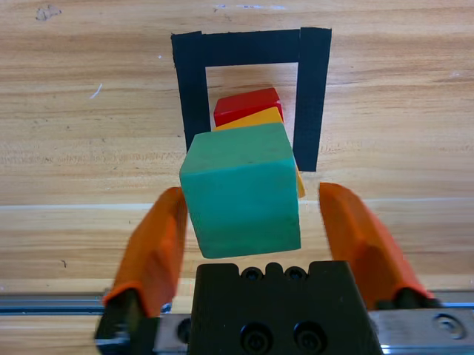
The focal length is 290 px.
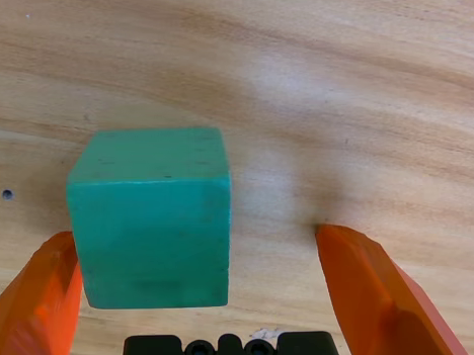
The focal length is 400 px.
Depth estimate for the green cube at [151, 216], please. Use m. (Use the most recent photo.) approx. 0.099 m
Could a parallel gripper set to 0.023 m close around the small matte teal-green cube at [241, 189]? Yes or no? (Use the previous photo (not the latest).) no
